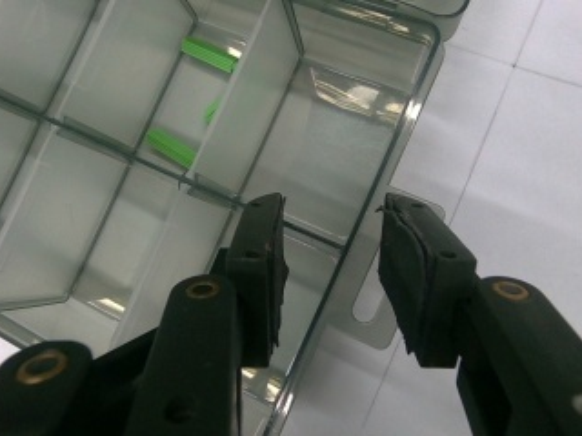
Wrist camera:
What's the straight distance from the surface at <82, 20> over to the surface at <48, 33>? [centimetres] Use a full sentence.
The Euclidean distance from the surface at <82, 20> to the surface at <48, 33> measures 1.7 centimeters.
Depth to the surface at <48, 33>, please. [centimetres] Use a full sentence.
The image puts the surface at <48, 33> at a depth of 15.9 centimeters.
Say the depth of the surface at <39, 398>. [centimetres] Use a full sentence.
Measured from the camera, the surface at <39, 398> is 4.9 centimeters away.
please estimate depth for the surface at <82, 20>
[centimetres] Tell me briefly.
The surface at <82, 20> is at a depth of 17.0 centimeters.
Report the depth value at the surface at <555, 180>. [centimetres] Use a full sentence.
The range from the camera to the surface at <555, 180> is 13.2 centimeters.
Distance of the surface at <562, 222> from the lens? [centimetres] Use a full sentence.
Along the camera's viewing axis, the surface at <562, 222> is 13.0 centimeters out.
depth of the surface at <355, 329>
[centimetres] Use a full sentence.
By my estimate, the surface at <355, 329> is 13.9 centimeters from the camera.
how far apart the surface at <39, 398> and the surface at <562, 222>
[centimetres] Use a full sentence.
The surface at <39, 398> and the surface at <562, 222> are 14.9 centimeters apart.
